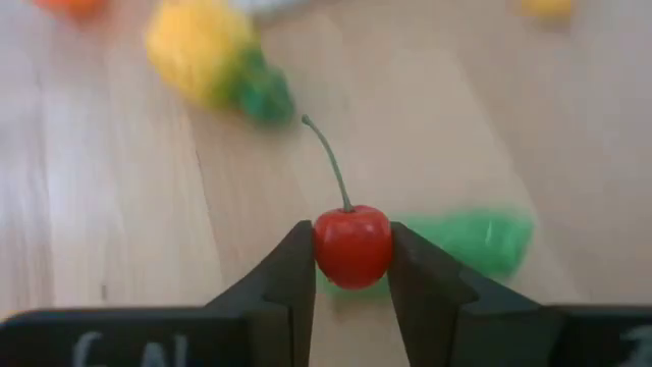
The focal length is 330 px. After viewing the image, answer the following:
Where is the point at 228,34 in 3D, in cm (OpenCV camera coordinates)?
(-4.2, -6.5, 14.5)

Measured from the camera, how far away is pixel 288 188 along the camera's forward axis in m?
0.16

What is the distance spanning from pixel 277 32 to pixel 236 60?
2.06 inches

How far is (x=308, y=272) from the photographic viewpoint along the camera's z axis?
0.241 feet

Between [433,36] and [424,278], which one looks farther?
[433,36]

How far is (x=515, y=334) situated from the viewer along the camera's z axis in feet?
0.15

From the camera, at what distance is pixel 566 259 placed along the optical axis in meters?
0.13

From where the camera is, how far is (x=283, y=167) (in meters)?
0.17

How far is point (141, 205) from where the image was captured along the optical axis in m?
0.18

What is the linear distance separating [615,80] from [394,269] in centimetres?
13.5

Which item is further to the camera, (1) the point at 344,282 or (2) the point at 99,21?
(2) the point at 99,21

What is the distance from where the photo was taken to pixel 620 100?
0.462ft

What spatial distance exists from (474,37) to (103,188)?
216 mm

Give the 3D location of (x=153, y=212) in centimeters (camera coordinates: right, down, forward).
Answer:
(-9.2, 1.7, 17.8)

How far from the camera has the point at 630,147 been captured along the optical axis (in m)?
0.14

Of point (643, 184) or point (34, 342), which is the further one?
point (643, 184)

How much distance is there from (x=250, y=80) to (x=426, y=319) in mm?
123
